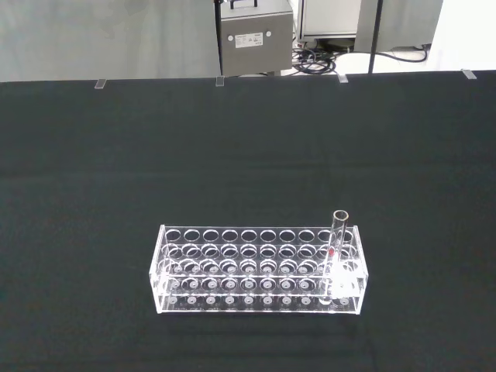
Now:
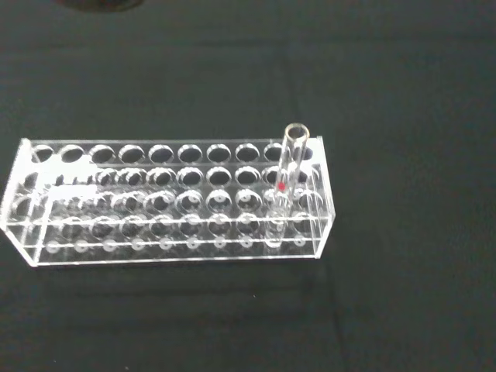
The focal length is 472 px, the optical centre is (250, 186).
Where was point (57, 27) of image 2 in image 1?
[168, 157]
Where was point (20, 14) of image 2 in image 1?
[142, 148]
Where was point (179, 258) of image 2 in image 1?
[257, 310]
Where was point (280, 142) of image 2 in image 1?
[329, 228]
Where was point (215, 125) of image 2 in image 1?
[280, 222]
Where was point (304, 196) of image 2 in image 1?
[346, 263]
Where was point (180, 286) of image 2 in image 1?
[259, 329]
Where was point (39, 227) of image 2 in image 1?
[168, 281]
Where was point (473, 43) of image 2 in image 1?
[472, 168]
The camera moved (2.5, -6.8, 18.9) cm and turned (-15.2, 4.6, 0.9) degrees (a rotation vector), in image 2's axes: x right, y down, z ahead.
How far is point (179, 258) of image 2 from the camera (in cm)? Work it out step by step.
Match in image 1: (257, 310)
Lens distortion: small
Without the rotation = (257, 310) rotated by (15.2, -4.6, -0.9) degrees = (220, 182)
Parallax in y = 182 − 258 = -76 px
Pixels from centre = 182 − 186 = -4 px
Depth = (focal length × move down − pixels from centre × move ahead) ÷ parallax = (472 × (-6.8) − (-4) × 18.9) ÷ (-76) = (-3209.6 − (-75.6)) ÷ (-76) = -3134 ÷ (-76) = 41.2 cm
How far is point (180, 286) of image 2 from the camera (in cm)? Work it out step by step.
Match in image 1: (259, 329)
Lens distortion: small
Without the rotation = (259, 329) rotated by (15.2, -4.6, -0.9) degrees = (222, 200)
Parallax in y = 200 − 286 = -86 px
Pixels from centre = 200 − 186 = 14 px
Depth = (focal length × move down − pixels from centre × move ahead) ÷ parallax = (472 × (-6.8) − 14 × 18.9) ÷ (-86) = (-3209.6 − 264.6) ÷ (-86) = -3474.2 ÷ (-86) = 40.4 cm
